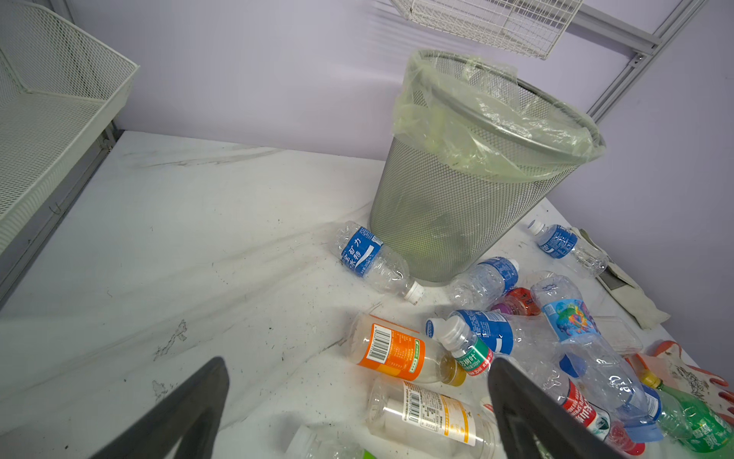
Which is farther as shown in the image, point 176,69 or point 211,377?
point 176,69

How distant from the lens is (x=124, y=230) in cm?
38.7

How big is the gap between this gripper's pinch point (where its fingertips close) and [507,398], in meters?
0.05

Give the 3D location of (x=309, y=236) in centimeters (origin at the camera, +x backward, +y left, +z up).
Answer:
(-46.7, 9.2, -1.9)

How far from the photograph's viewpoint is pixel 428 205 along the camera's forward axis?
0.36m

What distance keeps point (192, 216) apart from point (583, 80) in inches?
37.95

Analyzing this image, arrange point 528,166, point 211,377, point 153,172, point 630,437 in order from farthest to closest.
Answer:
point 153,172 > point 630,437 > point 528,166 > point 211,377

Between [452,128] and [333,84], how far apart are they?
38.2 centimetres

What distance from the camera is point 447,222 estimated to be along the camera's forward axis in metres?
0.36

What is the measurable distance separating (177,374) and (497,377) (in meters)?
0.34

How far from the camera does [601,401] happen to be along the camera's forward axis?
1.113ft

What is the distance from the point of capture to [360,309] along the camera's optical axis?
40.2cm

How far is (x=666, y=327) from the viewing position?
1.973ft

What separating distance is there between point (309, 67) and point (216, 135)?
0.26 meters

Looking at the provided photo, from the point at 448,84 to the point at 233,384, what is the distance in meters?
0.39

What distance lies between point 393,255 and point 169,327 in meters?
0.32

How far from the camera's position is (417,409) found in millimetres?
281

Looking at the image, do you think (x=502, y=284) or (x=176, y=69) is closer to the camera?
(x=502, y=284)

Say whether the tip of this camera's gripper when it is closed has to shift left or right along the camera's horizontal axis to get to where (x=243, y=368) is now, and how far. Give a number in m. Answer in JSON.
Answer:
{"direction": "left", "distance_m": 0.140}

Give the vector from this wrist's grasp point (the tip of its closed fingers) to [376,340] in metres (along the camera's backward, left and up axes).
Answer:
(-0.213, -0.021, -0.077)

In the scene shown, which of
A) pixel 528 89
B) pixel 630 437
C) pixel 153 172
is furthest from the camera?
pixel 153 172

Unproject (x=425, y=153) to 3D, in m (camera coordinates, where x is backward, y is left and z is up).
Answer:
(-0.321, -0.081, 0.084)

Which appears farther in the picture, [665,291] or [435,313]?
[665,291]

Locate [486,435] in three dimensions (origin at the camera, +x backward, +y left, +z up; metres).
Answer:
(-0.287, -0.142, -0.219)

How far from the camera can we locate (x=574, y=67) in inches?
25.40

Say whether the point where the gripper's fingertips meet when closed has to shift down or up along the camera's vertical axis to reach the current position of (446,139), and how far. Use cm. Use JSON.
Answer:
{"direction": "up", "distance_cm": 13.8}

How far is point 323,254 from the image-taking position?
0.45 meters
